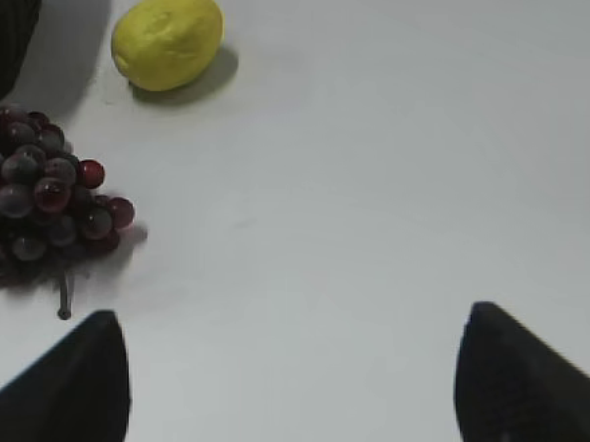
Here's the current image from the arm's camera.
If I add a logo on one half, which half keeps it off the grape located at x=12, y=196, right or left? right
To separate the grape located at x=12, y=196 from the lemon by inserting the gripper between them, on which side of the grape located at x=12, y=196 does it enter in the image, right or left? right
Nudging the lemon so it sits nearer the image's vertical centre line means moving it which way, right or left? right
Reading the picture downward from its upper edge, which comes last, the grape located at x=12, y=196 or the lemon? the grape
